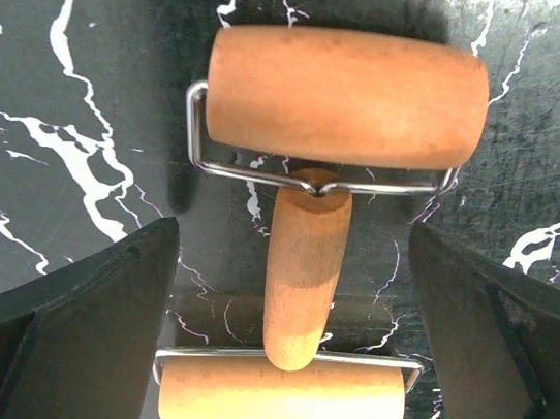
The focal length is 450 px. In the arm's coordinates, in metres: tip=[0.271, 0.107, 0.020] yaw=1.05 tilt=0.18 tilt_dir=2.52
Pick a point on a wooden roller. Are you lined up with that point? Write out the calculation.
Wooden roller: pixel (220, 387)
Going straight down, the gripper lands at: (291, 228)
Gap right in the picture ≈ -0.031 m
Gap up in the picture ≈ -0.086 m
Picture right, in the arm's axes = (cos(yaw), sin(yaw)) = (cos(1.05), sin(1.05)) = (0.498, 0.867)
Picture up, in the arm's axes = (-sin(yaw), cos(yaw)) = (-0.867, 0.498)
Move = gap right * picture right + gap up * picture up = -0.031 * (0.498, 0.867) + (-0.086) * (-0.867, 0.498) = (0.059, -0.070) m
Goal = tip + move = (0.271, 0.107) + (0.059, -0.070) = (0.330, 0.037) m
Distance to move = sqrt(0.059^2 + (-0.070)^2) = 0.092 m
Lined up (within 0.02 m)? 0.092 >= 0.02, so no
